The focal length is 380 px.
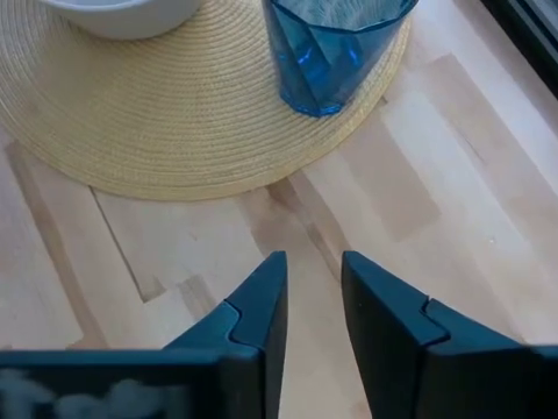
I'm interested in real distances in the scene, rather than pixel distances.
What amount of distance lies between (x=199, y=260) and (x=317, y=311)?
0.09 metres

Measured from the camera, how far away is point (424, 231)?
0.907 feet

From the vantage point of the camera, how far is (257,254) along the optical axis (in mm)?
270

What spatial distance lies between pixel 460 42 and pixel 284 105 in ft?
0.54

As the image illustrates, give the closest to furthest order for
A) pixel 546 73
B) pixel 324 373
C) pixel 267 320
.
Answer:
1. pixel 267 320
2. pixel 324 373
3. pixel 546 73

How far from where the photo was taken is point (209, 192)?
278mm

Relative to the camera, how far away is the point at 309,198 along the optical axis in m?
0.28

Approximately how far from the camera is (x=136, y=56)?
0.30 metres

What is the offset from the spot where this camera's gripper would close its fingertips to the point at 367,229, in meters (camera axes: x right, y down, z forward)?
(0.052, -0.003, 0.167)

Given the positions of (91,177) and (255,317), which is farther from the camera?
(91,177)

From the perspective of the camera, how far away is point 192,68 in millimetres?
301

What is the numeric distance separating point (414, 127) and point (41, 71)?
0.30m

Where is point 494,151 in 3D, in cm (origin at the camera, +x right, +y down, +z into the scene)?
(17.0, -4.5, 29.2)

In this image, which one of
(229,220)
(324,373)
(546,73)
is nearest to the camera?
(324,373)

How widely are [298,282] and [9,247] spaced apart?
8.08 inches

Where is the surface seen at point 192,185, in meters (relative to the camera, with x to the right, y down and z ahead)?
(-0.063, -0.018, 0.279)

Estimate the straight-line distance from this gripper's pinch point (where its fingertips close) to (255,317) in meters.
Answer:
0.04

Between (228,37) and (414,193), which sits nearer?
(414,193)

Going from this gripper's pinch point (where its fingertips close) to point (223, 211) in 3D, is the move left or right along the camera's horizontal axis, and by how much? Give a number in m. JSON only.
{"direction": "left", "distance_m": 0.053}

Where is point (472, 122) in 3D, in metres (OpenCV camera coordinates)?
(0.155, -0.069, 0.297)

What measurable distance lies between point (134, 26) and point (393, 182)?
0.22 metres

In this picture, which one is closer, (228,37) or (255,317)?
(255,317)

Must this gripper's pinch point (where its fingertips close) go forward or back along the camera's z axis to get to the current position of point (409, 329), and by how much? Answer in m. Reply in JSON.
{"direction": "back", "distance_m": 0.045}

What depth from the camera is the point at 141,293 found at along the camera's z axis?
263mm

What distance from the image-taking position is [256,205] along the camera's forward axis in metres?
0.28

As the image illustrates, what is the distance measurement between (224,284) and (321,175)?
10.7cm

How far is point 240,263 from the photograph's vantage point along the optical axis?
0.27m
